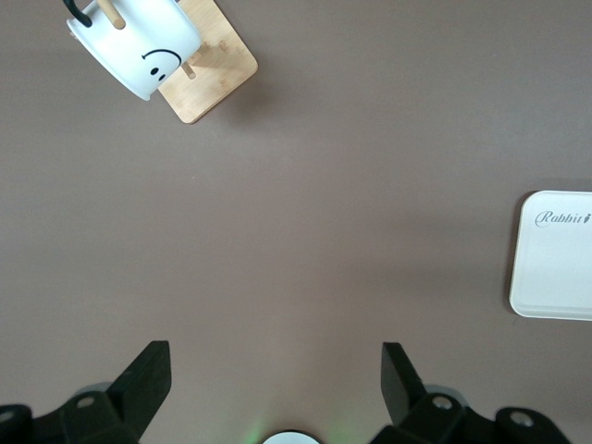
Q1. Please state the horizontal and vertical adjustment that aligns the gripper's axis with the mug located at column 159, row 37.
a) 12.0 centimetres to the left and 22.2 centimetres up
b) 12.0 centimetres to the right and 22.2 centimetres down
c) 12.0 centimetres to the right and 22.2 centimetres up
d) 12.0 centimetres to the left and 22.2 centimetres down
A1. a

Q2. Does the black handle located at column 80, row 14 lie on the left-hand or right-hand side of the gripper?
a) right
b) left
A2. b

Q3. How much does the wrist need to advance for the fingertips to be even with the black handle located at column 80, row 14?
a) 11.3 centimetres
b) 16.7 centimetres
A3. b

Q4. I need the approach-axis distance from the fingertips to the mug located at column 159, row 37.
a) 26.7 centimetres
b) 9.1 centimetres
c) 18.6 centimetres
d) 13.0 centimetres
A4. c

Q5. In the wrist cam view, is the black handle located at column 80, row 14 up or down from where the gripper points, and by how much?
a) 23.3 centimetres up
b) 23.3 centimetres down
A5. a

